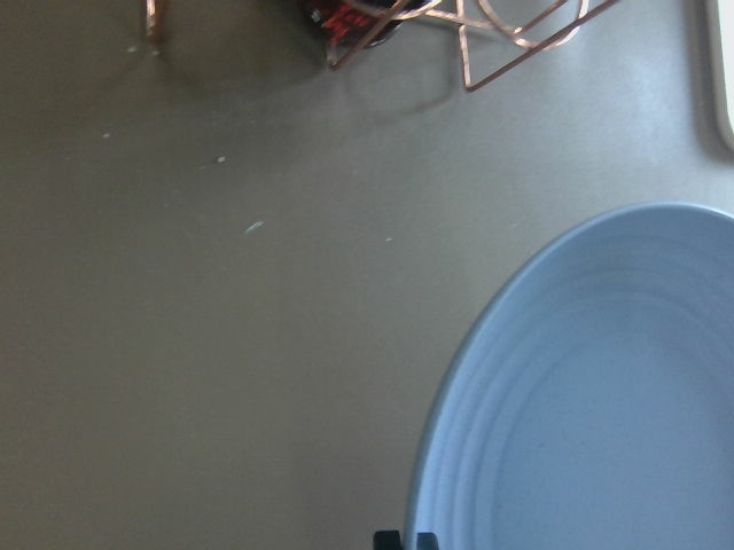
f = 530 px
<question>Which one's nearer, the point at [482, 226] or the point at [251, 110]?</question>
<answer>The point at [251, 110].</answer>
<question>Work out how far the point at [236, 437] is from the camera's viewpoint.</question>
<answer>0.244 m.</answer>
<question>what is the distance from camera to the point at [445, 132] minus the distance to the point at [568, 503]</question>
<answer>0.121 m.</answer>
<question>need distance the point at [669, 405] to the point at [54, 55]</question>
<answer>0.289 m.</answer>
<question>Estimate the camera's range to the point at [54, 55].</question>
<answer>0.221 m.</answer>
